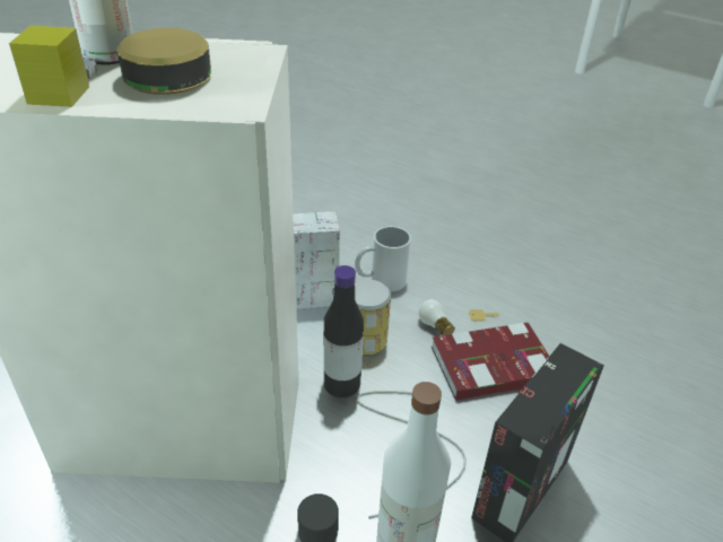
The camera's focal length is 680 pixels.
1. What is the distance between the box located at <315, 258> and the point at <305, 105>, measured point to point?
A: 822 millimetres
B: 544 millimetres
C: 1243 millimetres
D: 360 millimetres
A
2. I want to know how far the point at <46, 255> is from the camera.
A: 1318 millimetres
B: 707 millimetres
B
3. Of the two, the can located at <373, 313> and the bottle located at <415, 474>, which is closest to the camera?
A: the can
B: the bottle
B
